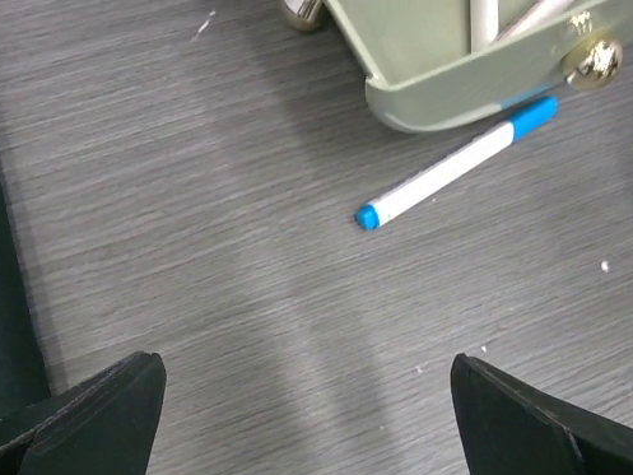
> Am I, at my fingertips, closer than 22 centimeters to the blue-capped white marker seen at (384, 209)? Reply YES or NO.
YES.
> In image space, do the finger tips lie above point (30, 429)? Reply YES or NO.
YES.
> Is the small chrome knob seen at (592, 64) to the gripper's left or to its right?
I'd say right.
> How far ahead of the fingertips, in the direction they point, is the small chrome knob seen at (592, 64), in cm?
It's 12.1 centimeters.
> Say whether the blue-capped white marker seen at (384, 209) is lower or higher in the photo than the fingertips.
The blue-capped white marker seen at (384, 209) is higher in the photo.
